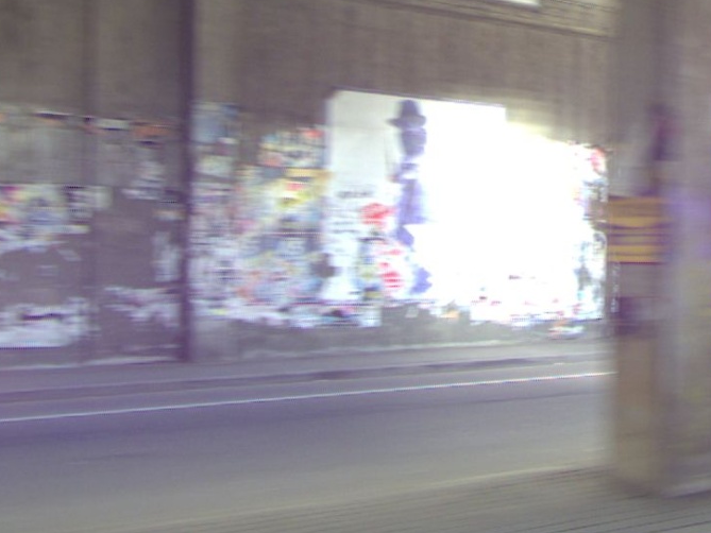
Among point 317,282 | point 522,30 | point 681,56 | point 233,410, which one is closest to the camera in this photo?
point 681,56

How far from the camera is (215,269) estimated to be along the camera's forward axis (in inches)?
509

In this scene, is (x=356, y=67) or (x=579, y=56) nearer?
(x=356, y=67)

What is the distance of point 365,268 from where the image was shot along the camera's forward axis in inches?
553

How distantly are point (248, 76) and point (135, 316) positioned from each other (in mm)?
3127

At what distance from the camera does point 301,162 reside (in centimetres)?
1358

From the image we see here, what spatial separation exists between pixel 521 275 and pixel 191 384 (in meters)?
5.77

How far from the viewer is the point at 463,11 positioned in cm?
1439

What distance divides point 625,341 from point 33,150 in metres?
8.48

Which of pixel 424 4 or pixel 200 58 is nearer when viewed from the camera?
pixel 200 58

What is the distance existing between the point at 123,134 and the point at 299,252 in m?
2.51

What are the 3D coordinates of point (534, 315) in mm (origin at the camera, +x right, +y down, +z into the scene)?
(2646, 697, 15258)

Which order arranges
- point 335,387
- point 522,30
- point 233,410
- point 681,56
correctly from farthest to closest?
point 522,30, point 335,387, point 233,410, point 681,56

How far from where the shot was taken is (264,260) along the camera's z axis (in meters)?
13.4

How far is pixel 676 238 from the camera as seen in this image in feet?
18.0

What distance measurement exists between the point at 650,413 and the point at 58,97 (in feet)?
29.0

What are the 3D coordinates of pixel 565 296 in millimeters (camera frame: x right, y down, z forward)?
(3179, 449, 15526)

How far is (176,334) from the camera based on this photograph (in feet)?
42.5

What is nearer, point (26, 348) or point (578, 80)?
point (26, 348)

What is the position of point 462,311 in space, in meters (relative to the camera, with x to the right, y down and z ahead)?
(1.53, 0.62, 14.69)

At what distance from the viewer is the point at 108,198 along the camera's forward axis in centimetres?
1260

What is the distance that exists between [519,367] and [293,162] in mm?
3852

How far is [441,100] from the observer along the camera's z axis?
14.5m
